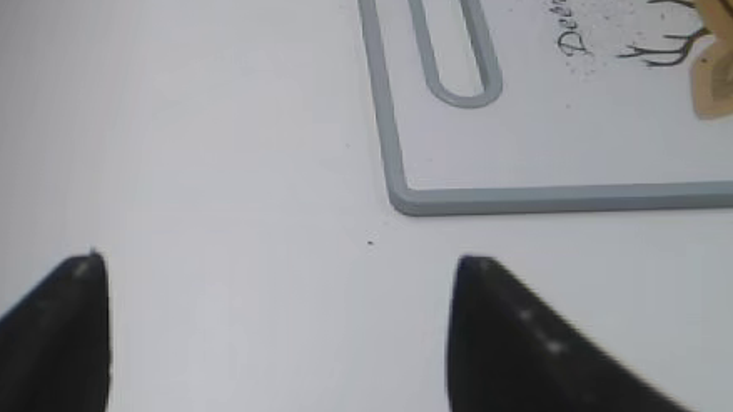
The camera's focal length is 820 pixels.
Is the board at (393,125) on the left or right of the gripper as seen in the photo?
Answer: Hmm, right.
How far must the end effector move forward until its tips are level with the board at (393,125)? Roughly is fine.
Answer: I'd say 29 cm.
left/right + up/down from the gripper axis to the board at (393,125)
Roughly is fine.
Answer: The gripper should go 6 cm to the right and 9 cm down.
